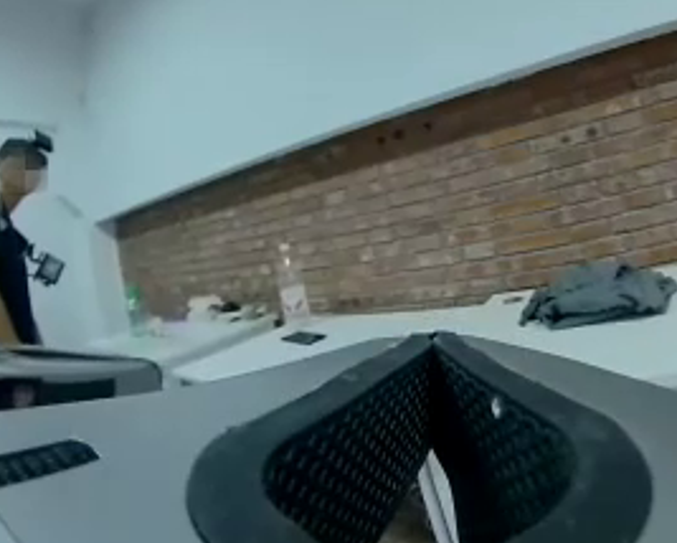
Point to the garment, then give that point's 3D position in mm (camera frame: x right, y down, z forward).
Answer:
[599, 293], at (517, 71, 677)

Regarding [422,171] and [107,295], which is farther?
[107,295]

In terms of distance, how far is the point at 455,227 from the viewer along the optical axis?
4.115ft

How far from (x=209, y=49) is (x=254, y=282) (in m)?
1.152

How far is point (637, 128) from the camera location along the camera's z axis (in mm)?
832

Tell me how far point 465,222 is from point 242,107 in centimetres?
106.9

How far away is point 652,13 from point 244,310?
6.142 ft

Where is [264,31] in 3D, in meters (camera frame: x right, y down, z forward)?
(-0.358, -0.981, 1.428)

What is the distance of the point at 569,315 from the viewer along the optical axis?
73.6 cm

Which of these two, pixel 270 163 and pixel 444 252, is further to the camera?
pixel 270 163

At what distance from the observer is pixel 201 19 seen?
1.676 meters

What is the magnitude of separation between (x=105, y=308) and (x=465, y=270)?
2635mm

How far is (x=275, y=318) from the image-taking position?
181.5cm

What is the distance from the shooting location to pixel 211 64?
1.666 m

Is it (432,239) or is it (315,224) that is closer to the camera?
(432,239)

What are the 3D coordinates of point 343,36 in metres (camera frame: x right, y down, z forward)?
(-0.013, -0.827, 1.207)

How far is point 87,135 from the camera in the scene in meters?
2.698

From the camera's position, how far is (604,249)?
3.212 feet
